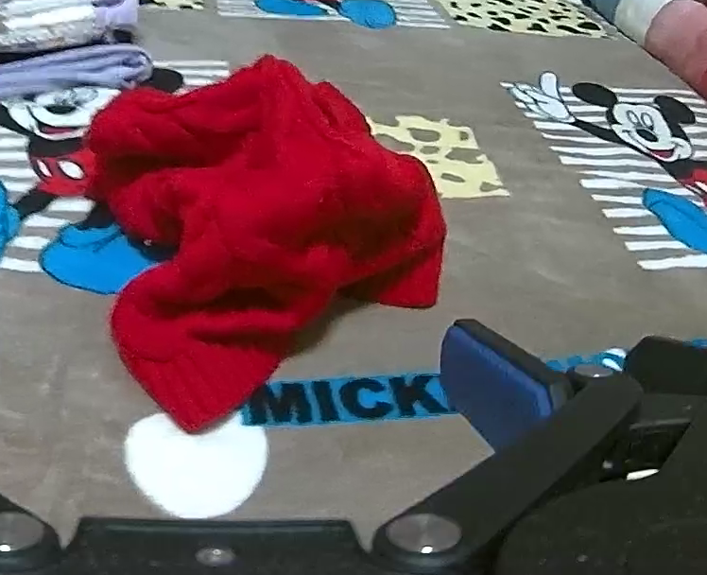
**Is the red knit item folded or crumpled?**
Crumpled

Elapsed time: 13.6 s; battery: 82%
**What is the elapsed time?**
13.6 s

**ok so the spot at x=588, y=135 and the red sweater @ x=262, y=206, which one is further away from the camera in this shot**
For the spot at x=588, y=135 versus the red sweater @ x=262, y=206, the deeper object is the spot at x=588, y=135.

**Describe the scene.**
A crumpled red knit garment lies on a brownish-grey cloth printed with Mickey Mouse designs. Folded lavender fabric is stacked at the upper left, and more fabric is at the upper right. Parts of a black gripper with a blue pad show along the bottom and right.

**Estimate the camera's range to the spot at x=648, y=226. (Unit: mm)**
The picture puts the spot at x=648, y=226 at a depth of 568 millimetres.

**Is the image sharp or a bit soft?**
A bit soft and grainy

